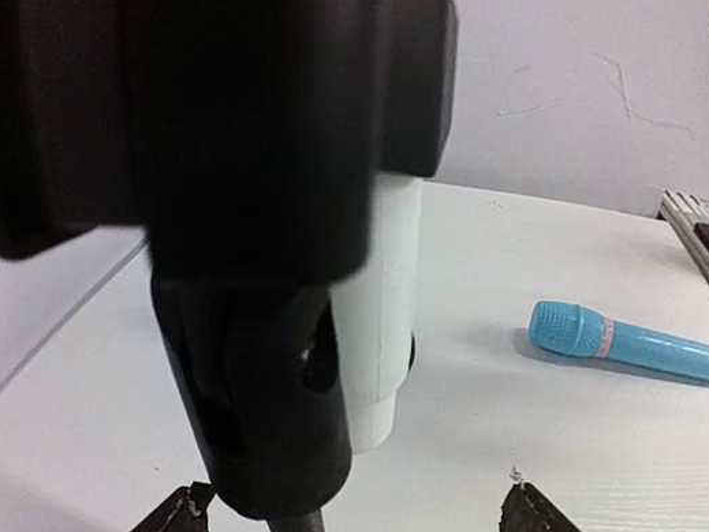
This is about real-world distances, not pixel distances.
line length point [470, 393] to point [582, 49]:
530mm
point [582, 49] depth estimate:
573mm
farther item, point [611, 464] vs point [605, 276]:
point [605, 276]
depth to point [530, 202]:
644mm
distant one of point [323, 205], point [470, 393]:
point [470, 393]
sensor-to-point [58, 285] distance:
429mm
